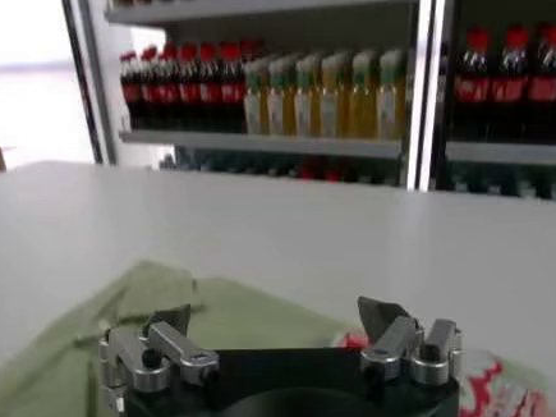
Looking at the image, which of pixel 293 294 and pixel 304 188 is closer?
pixel 293 294

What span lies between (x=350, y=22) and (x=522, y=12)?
44.7 cm

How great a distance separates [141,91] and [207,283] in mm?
1079

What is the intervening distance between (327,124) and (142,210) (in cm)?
68.1

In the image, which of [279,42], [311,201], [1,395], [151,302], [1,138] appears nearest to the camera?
[1,395]

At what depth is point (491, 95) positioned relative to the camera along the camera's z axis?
0.955 m

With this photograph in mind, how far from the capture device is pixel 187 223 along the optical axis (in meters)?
0.498

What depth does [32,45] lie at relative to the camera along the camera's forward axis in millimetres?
2251

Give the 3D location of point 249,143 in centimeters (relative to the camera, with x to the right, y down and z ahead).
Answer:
(-7.9, -17.9, 118.6)

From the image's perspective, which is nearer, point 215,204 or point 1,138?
point 215,204

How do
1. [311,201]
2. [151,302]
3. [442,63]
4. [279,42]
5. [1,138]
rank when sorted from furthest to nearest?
1. [1,138]
2. [279,42]
3. [442,63]
4. [311,201]
5. [151,302]

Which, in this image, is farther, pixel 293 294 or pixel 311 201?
pixel 311 201

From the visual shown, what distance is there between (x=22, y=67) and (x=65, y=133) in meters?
0.425

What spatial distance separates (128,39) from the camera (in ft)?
6.591

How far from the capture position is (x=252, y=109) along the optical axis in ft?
3.851

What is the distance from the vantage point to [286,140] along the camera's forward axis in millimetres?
1140

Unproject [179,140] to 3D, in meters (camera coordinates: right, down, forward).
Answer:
(-0.299, -0.206, 1.281)

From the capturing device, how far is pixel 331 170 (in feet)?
4.025

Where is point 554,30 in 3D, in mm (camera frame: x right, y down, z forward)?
(580, -374, 910)

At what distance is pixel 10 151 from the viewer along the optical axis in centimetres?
258.4

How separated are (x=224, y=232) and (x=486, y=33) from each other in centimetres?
79.8

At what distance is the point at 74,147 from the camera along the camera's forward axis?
7.880 feet

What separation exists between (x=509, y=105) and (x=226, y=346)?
2.986 feet
